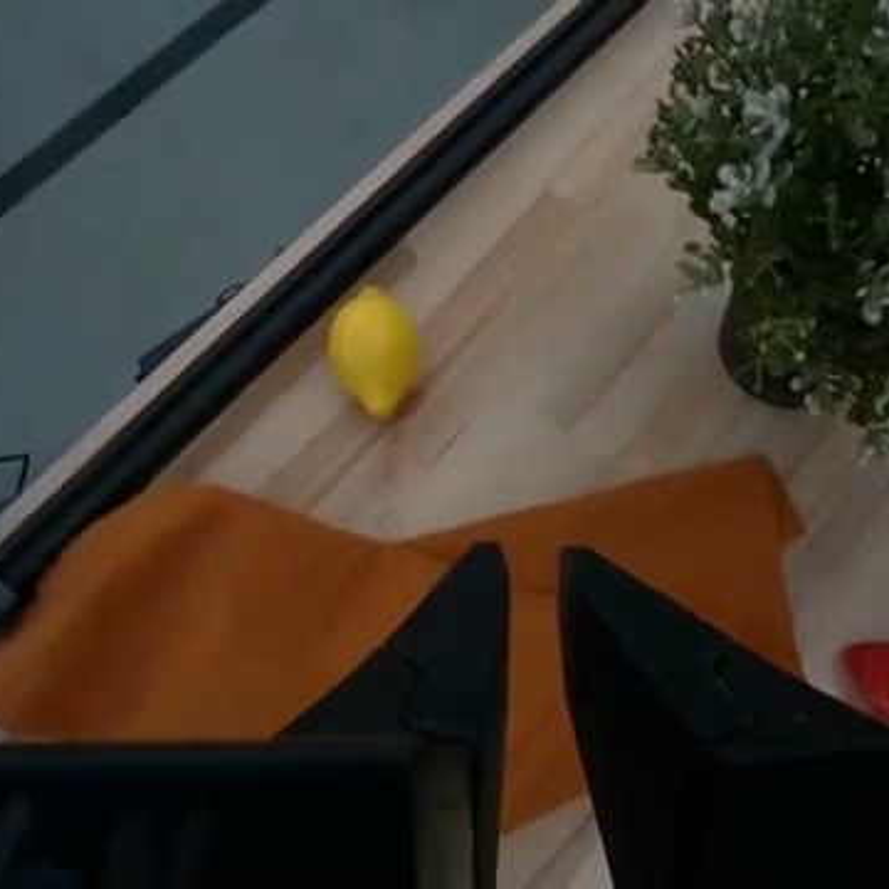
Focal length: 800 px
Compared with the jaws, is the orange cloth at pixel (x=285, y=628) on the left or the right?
left

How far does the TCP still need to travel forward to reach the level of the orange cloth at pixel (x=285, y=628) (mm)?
180 millimeters

